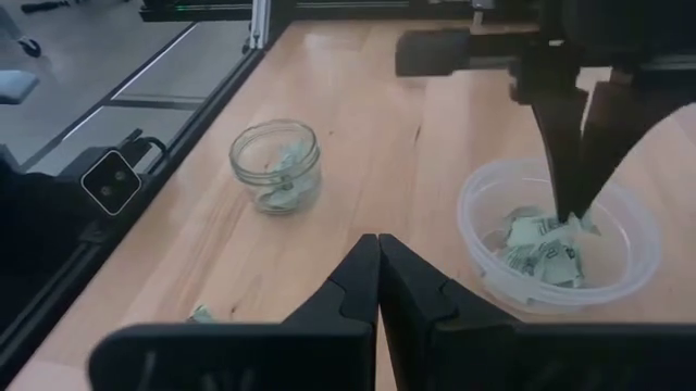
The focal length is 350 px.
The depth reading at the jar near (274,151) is 299 millimetres.
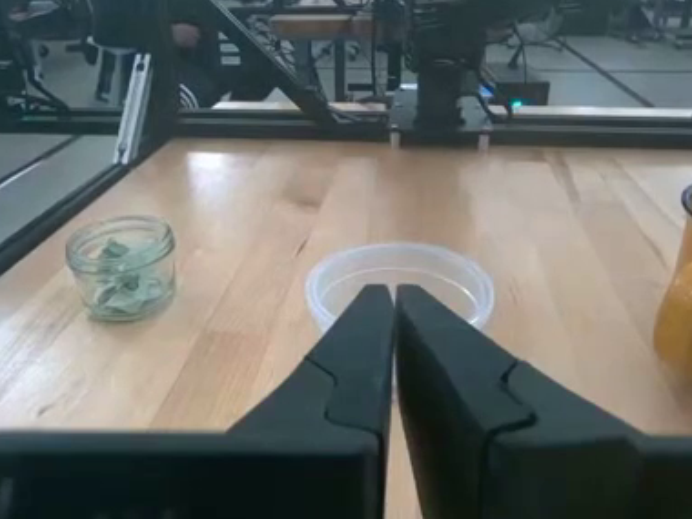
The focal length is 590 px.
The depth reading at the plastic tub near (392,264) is 378 millimetres.
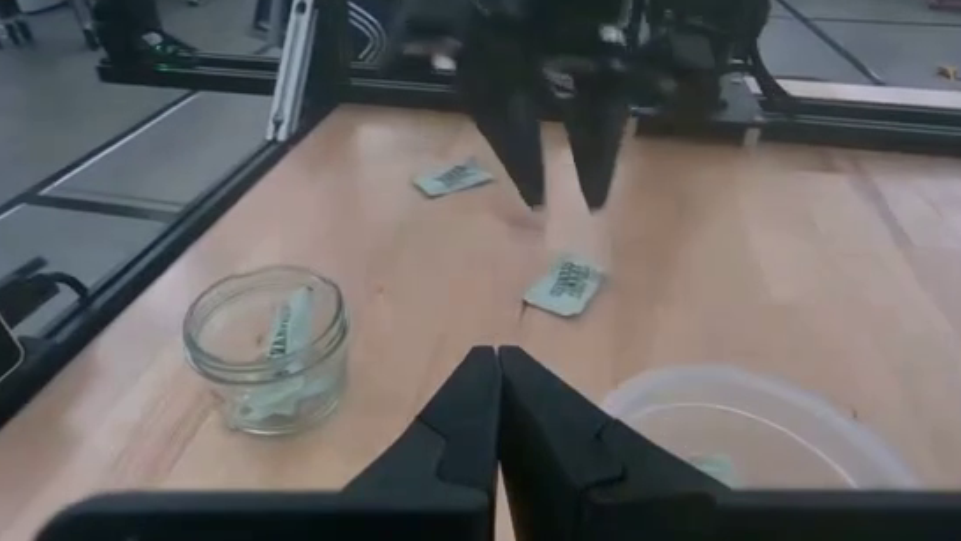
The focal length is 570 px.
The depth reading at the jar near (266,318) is 279 millimetres.
